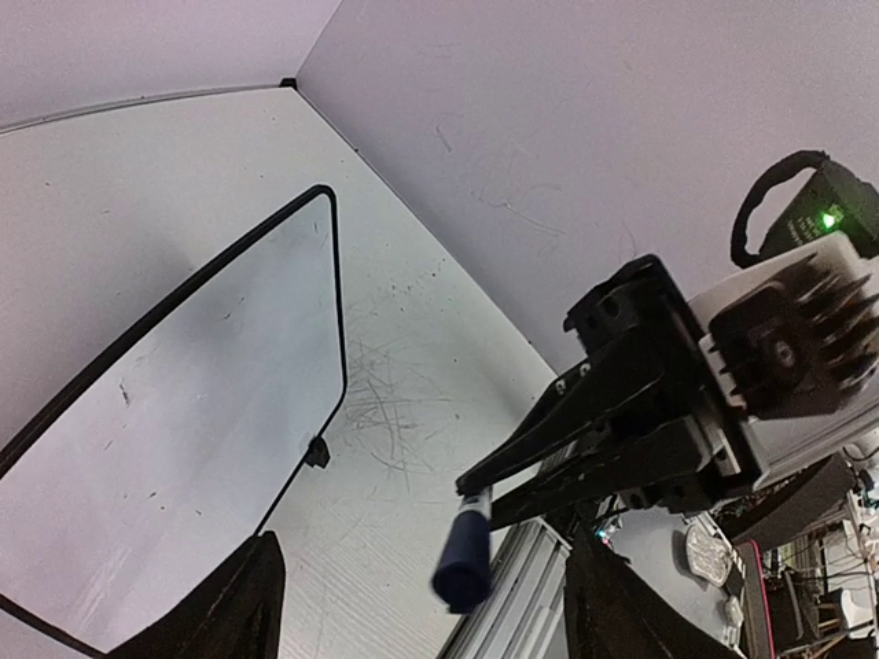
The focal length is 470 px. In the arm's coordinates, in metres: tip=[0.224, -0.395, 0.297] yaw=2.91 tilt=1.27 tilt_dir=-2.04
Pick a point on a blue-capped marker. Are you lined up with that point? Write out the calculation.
Blue-capped marker: pixel (462, 577)
Where the gripper would land if lowered vertically: (192, 612)
Offset right in the image ≈ 0.011 m
Offset up in the image ≈ -0.003 m
Image right, in the arm's axes = (cos(yaw), sin(yaw)) = (cos(2.91), sin(2.91)) = (-0.973, 0.230)
Image up, in the arm's axes = (-sin(yaw), cos(yaw)) = (-0.230, -0.973)
Move = offset right × image right + offset up × image up = 0.011 × (-0.973, 0.230) + (-0.003) × (-0.230, -0.973) = (-0.010, 0.005) m
New position = tip + move = (0.224, -0.395) + (-0.010, 0.005) = (0.214, -0.390) m
Distance to move = √((-0.010)² + 0.005²) = 0.011 m
Lined up (within 0.02 m)? 0.011 < 0.02, so yes
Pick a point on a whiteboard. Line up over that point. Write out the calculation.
Whiteboard: pixel (169, 449)
Where the gripper would land if lowered vertically: (192, 612)
Offset right in the image ≈ -0.052 m
Offset up in the image ≈ 0.066 m
Image right, in the arm's axes = (cos(yaw), sin(yaw)) = (cos(2.91), sin(2.91)) = (-0.973, 0.230)
Image up, in the arm's axes = (-sin(yaw), cos(yaw)) = (-0.230, -0.973)
Move = offset right × image right + offset up × image up = -0.052 × (-0.973, 0.230) + 0.066 × (-0.230, -0.973) = (0.035, -0.076) m
New position = tip + move = (0.224, -0.395) + (0.035, -0.076) = (0.259, -0.471) m
Distance to move = √(0.035² + (-0.076)²) = 0.084 m
Lined up to begin with (within 0.02 m)? 0.084 ≥ 0.02, so no
